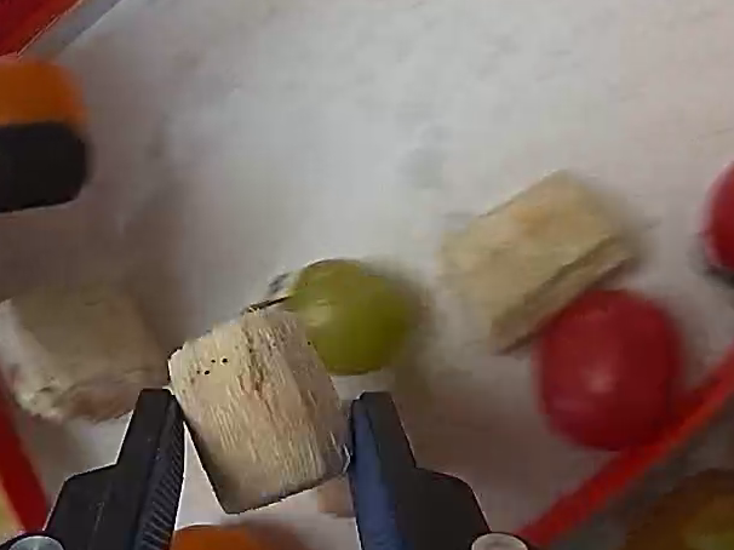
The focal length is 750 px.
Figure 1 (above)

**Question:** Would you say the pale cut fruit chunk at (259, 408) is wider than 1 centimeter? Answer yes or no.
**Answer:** Yes

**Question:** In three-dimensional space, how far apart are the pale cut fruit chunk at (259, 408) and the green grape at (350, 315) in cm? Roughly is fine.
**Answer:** 5 centimeters

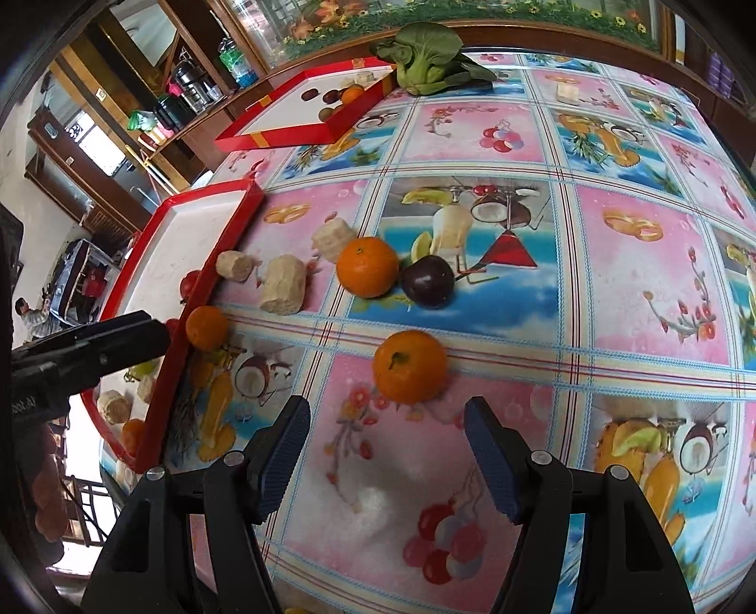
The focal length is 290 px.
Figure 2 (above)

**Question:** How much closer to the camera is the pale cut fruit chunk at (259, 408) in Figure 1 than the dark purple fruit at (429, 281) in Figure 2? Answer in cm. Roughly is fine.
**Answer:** 4 centimeters

